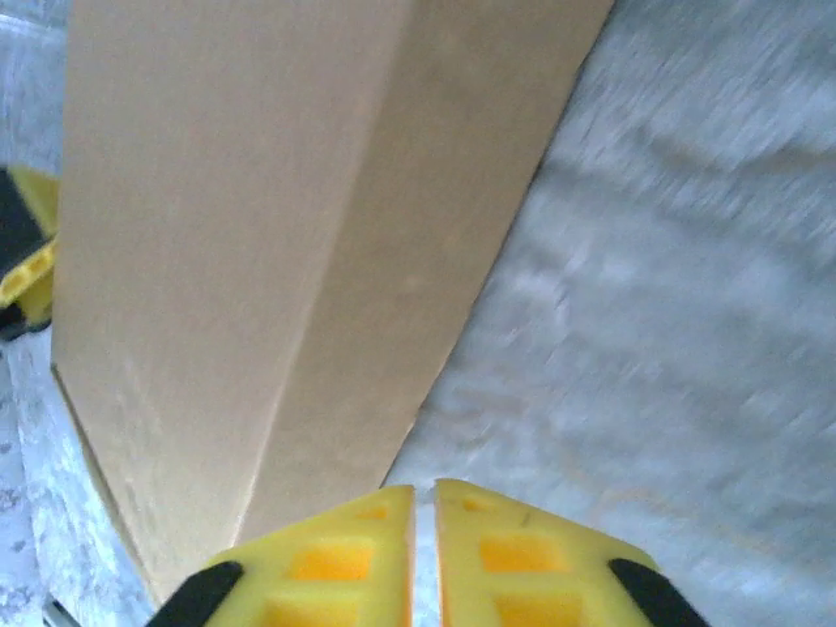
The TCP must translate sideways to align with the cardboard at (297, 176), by 25 mm left.
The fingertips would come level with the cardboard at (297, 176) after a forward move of 32 mm.
